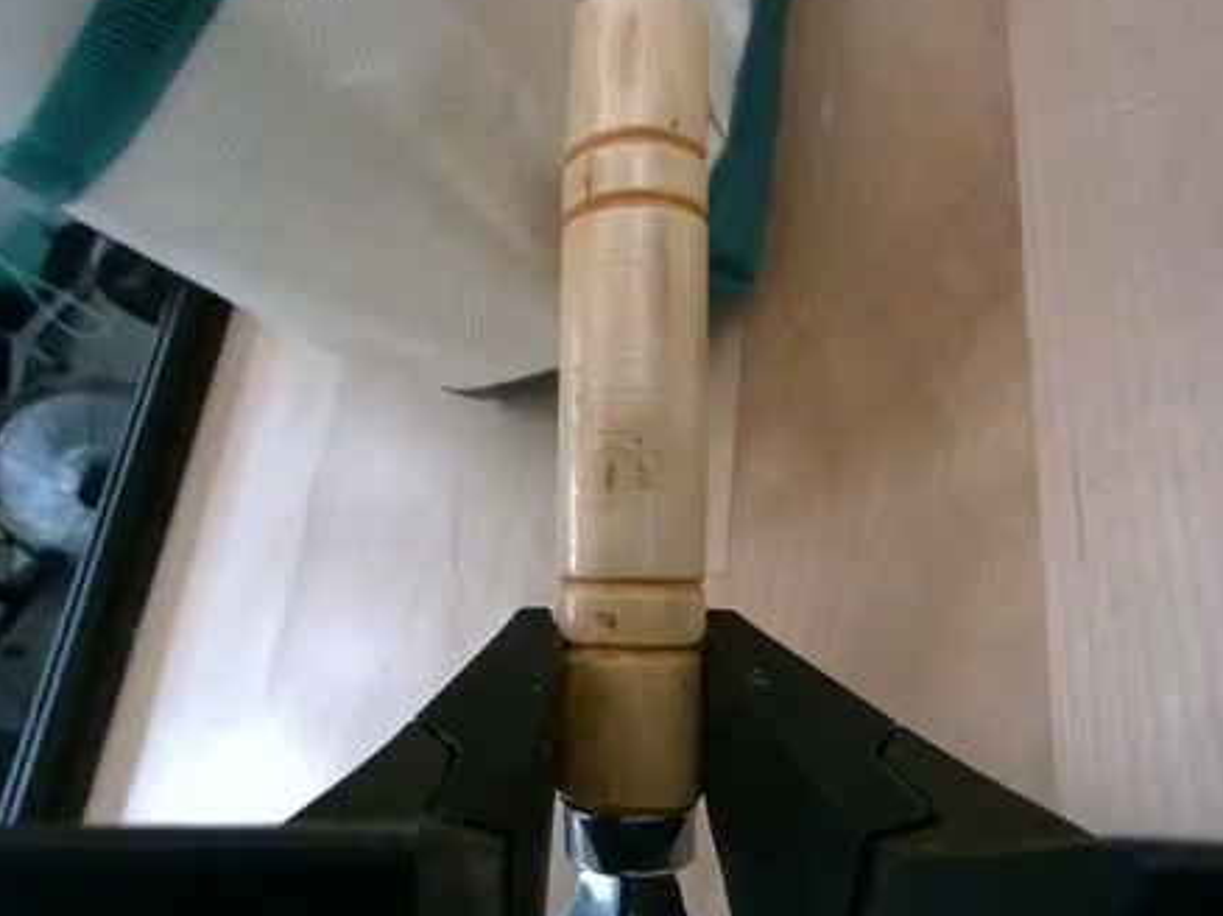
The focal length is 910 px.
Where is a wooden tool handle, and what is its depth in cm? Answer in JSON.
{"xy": [638, 79], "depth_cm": 10.1}
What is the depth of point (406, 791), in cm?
6.3
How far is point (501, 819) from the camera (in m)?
0.060
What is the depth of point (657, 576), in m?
0.095
